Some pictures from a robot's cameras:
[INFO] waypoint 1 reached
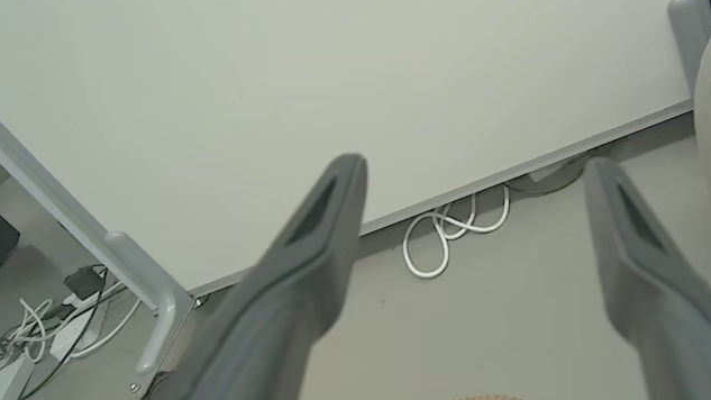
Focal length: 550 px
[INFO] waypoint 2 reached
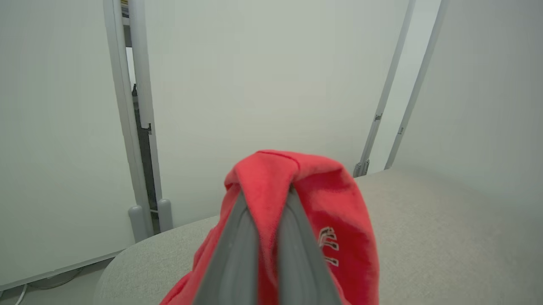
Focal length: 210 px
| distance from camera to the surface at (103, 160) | 529 millimetres |
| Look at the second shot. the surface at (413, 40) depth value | 873 millimetres |
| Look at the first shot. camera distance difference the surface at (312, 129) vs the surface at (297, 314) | 747 millimetres |
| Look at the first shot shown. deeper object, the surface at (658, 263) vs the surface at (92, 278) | the surface at (92, 278) |
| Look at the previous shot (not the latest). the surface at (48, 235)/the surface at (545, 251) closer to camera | the surface at (545, 251) |
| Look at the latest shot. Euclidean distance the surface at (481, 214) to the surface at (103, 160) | 1082 millimetres |
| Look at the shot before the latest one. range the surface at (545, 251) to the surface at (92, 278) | 1118 millimetres |
